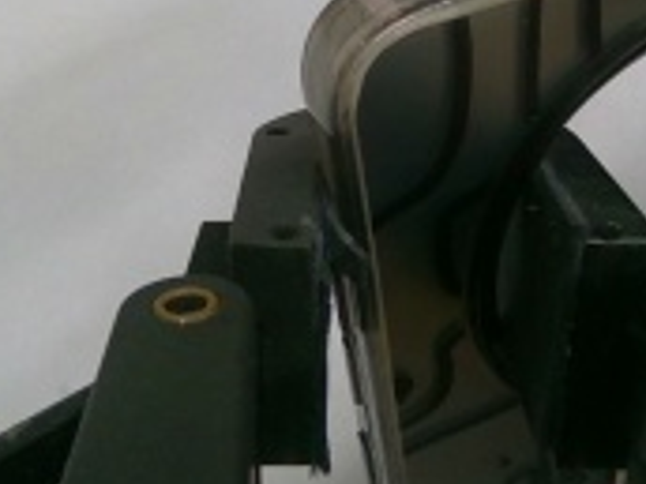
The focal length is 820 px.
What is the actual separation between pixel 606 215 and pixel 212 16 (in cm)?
21.1

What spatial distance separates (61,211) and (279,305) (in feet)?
0.493

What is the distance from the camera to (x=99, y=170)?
225mm

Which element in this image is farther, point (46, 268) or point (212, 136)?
point (212, 136)

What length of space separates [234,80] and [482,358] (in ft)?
0.588

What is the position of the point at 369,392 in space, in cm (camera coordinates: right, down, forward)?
(0.6, 1.8, 9.9)

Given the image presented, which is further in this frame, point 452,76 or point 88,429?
point 452,76

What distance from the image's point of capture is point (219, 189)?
0.780 ft

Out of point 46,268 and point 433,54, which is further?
point 46,268

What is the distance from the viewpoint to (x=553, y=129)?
0.088 meters

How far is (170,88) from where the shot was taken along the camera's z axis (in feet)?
0.810

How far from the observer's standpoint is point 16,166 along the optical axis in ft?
0.708

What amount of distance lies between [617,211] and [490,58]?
2.0cm

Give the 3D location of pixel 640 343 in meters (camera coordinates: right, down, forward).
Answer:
(0.031, 0.010, 0.080)

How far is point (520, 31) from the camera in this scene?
3.15 inches

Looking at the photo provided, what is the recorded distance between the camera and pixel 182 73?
0.251 metres

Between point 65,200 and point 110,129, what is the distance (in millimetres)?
27

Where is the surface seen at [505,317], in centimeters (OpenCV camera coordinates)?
(2.1, 0.9, 9.6)

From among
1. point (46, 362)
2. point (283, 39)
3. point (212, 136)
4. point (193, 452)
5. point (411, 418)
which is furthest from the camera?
point (283, 39)

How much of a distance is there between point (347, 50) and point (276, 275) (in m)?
0.023

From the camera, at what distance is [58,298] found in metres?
0.205

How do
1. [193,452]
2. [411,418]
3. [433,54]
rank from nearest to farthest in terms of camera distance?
[193,452] < [433,54] < [411,418]

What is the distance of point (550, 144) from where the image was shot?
9.0 centimetres
